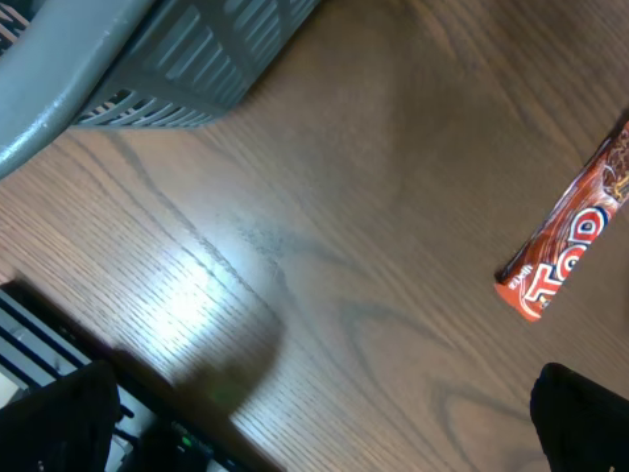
how far from the red-brown chocolate bar at (624, 161) are the gripper tips right now
Answer: 37.1 centimeters away.
